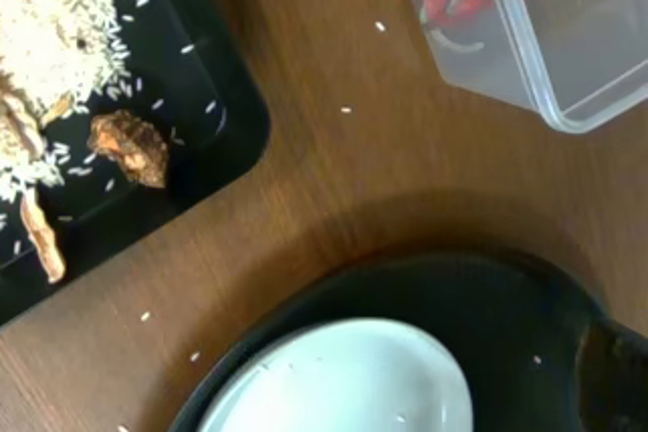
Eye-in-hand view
Q: How wide is the brown chunk at pixel (128, 140) where the fingers would close on it?
A: 25 mm.
Q: What does the brown chunk at pixel (128, 140) measure lengthwise?
A: 42 mm.
Q: Find the distance between the brown chunk at pixel (128, 140) and the camera.
A: 307 mm.
